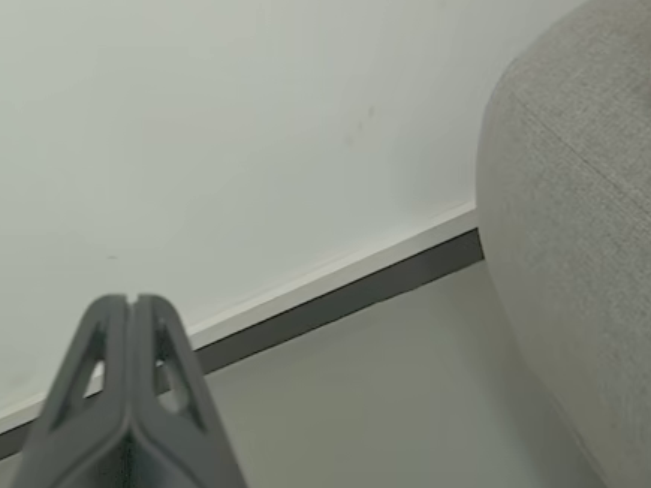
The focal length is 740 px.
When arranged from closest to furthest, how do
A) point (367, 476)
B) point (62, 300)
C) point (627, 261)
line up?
1. point (627, 261)
2. point (367, 476)
3. point (62, 300)

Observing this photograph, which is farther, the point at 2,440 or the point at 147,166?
the point at 2,440

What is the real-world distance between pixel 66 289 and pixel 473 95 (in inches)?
17.94

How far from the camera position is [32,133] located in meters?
0.67

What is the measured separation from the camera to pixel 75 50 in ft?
2.09

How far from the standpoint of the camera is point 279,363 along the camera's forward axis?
840mm

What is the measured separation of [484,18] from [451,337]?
302 mm

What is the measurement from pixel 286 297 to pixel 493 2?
13.62 inches

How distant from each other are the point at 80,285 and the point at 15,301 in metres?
0.08

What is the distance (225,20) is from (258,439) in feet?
1.37

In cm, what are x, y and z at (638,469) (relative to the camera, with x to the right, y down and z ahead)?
(13.7, 10.2, 36.3)

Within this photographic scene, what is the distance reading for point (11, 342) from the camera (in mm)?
790

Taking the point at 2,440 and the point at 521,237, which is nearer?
the point at 521,237

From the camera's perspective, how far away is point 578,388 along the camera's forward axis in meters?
0.42

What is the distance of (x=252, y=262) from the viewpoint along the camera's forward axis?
0.79 m

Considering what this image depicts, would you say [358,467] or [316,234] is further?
[316,234]

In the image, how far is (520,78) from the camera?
45.5 centimetres

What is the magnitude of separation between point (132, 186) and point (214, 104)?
0.12 m

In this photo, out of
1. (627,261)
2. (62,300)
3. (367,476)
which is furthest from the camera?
(62,300)

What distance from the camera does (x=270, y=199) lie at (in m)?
0.76

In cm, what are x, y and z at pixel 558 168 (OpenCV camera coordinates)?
(11.0, -3.6, 39.5)

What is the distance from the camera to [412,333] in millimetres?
801

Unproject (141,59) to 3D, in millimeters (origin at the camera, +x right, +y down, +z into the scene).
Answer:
(-166, -169, 654)
